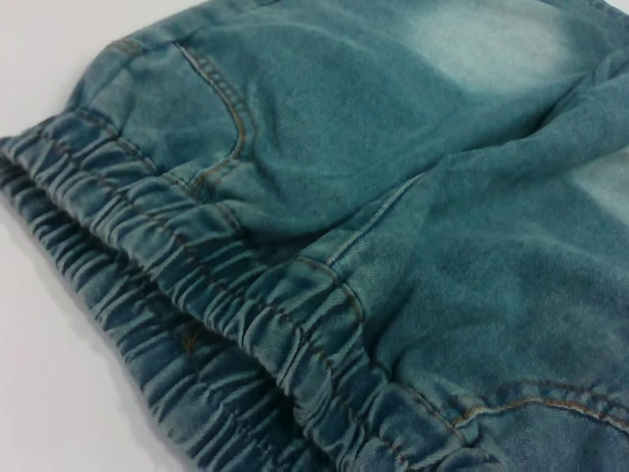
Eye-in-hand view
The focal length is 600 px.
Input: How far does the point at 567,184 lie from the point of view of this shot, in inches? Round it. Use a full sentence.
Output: The camera is separated from the point at 567,184 by 12 inches.
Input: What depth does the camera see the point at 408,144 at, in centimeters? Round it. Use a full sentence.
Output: From where the picture was taken, the point at 408,144 is about 29 centimeters away.
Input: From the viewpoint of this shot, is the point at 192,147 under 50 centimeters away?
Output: yes
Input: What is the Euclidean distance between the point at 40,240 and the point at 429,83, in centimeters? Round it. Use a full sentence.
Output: The point at 40,240 and the point at 429,83 sit about 22 centimeters from each other.
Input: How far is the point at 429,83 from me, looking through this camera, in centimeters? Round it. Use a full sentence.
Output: Relative to the camera, the point at 429,83 sits at a depth of 34 centimeters.
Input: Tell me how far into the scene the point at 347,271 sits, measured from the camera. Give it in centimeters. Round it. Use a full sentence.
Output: The distance between the lens and the point at 347,271 is 22 centimeters.
